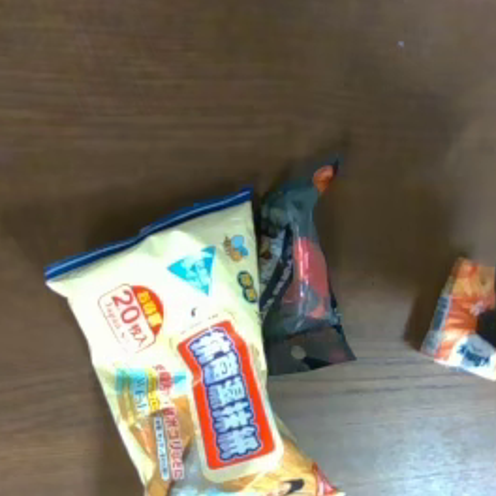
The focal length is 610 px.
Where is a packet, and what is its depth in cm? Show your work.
Position in the image: (299, 314)
Edges: (293, 179), (310, 370)
Size in pixels = sqrt((310 - 293)^2 + (370 - 179)^2) = 192 px
True size ≈ 12.3 cm
Depth = focal length * true size / size in pixels = 610 * 12.3 / 192 = 39.1 cm
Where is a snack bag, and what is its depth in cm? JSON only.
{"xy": [162, 295], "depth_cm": 36.0}
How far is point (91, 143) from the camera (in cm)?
36.7
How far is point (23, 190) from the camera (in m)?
0.360
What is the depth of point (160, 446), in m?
0.360
